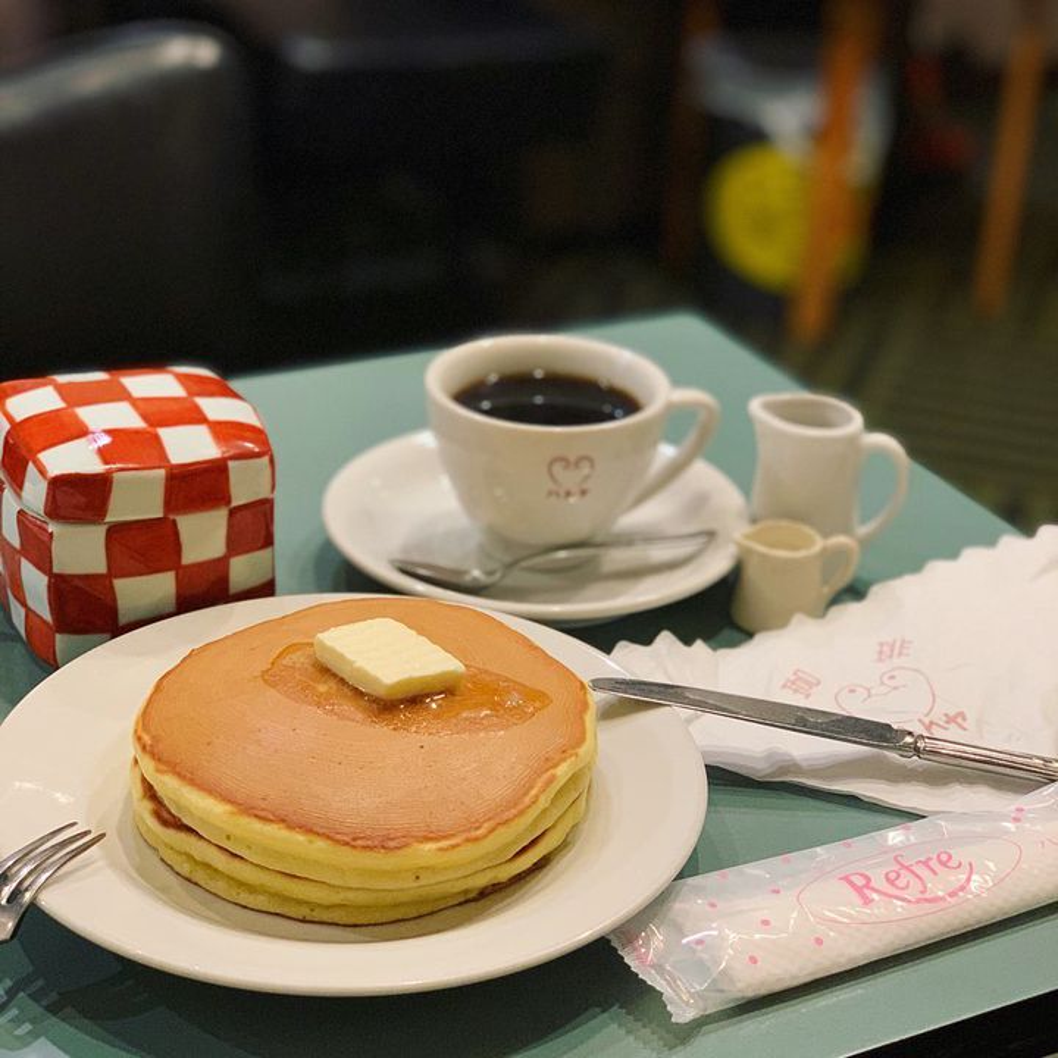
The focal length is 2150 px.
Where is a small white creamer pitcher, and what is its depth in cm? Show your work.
Pixel: (819, 463)
Endpoints: (750, 407), (889, 520)
Apparent size = √((889 − 750)² + (520 − 407)²) = 179 px
Physical size ≈ 6.5 cm
Distance = focal length × physical size / apparent size = 2150 × 6.5 / 179 = 78.1 cm
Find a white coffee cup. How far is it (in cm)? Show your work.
Pixel: (557, 457)
Endpoints: (437, 440), (707, 440)
Apparent size = 707 − 437 = 270 px
Physical size ≈ 9.5 cm
Distance = focal length × physical size / apparent size = 2150 × 9.5 / 270 = 75.6 cm
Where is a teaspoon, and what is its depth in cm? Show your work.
Pixel: (548, 556)
Endpoints: (396, 567), (713, 532)
Apparent size = √((713 − 396)² + (567 − 532)²) = 319 px
Physical size ≈ 11.1 cm
Distance = focal length × physical size / apparent size = 2150 × 11.1 / 319 = 74.8 cm
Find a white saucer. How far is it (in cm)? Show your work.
Pixel: (582, 592)
Endpoints: (324, 516), (735, 560)
Apparent size = √((735 − 324)² + (560 − 516)²) = 413 px
Physical size ≈ 15.1 cm
Distance = focal length × physical size / apparent size = 2150 × 15.1 / 413 = 78.6 cm
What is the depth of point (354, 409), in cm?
90.1
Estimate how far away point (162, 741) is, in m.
0.601
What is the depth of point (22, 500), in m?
0.675
